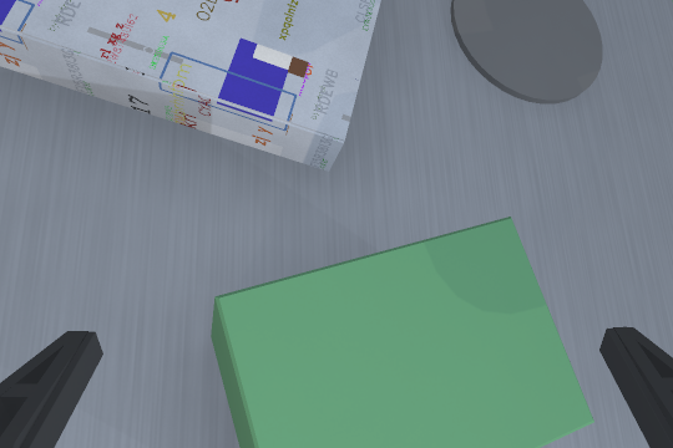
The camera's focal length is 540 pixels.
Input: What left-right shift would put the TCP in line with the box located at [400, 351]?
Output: Best guess: 0.012 m to the right.
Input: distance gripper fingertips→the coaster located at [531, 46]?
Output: My estimate: 0.241 m.
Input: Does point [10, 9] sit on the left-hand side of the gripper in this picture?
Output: Yes
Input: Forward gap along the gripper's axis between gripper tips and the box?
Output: Looks like 0.023 m.
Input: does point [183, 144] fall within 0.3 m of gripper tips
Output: Yes
